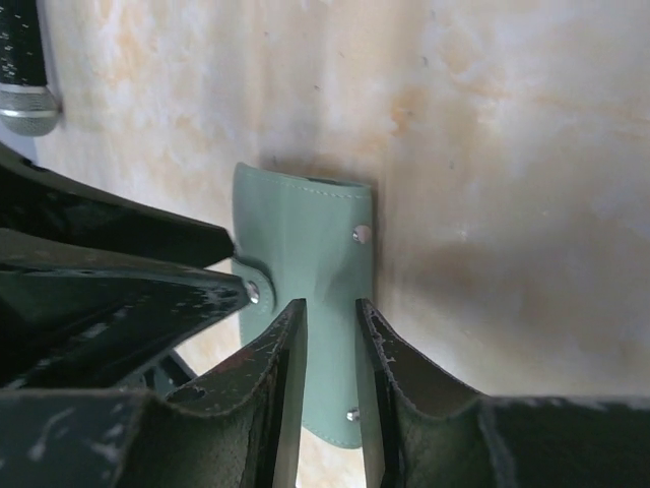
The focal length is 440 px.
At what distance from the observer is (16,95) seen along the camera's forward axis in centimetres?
40.1

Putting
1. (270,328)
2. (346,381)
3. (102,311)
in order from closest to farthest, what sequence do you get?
1. (270,328)
2. (102,311)
3. (346,381)

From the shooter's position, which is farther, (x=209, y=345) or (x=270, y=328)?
(x=209, y=345)

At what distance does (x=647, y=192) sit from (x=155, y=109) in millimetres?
258

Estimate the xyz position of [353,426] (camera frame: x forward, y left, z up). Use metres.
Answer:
(0.171, -0.012, -0.072)

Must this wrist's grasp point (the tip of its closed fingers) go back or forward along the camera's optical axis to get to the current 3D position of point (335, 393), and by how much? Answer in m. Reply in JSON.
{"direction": "forward", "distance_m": 0.020}

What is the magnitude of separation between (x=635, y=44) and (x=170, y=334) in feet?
0.515

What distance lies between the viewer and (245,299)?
0.165 metres

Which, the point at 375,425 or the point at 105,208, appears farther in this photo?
the point at 105,208

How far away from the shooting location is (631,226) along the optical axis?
0.309 ft

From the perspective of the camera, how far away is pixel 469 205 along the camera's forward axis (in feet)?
0.407

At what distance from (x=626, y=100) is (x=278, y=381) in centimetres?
9.4

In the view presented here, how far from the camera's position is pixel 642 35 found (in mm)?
86

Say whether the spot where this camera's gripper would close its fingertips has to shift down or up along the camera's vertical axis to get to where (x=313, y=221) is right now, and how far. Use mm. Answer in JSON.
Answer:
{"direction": "up", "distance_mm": 30}

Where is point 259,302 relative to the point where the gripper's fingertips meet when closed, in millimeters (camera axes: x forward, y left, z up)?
(40, 30, -3)

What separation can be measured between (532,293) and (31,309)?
14.7cm

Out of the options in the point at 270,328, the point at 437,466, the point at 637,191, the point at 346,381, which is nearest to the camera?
the point at 437,466

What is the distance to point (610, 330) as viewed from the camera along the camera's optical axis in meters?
0.102

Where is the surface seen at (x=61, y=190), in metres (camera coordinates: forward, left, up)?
(0.163, 0.096, 0.019)

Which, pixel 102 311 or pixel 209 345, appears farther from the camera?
pixel 209 345

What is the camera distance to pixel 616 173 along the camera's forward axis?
9.4 cm

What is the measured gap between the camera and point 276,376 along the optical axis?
3.44 inches

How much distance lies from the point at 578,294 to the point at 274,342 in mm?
75

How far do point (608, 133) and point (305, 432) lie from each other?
0.626 ft

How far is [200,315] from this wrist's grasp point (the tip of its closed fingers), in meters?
0.049

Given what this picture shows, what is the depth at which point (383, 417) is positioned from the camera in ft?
0.260

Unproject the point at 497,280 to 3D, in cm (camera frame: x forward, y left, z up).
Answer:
(12.2, -4.9, -1.0)
